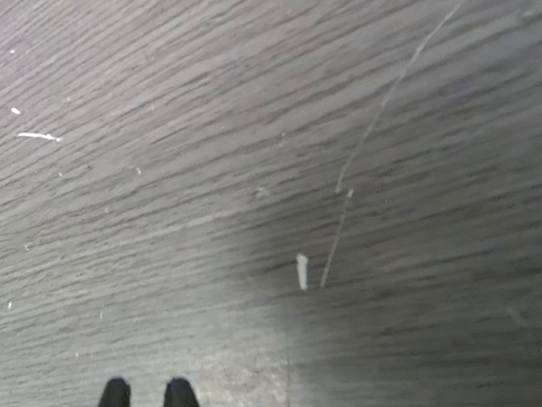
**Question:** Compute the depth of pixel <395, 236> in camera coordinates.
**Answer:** 11.9 centimetres.

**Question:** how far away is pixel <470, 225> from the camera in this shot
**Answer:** 11.4 centimetres.

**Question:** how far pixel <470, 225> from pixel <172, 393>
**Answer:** 7.2 centimetres.

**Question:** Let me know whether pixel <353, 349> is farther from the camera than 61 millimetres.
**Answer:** Yes.

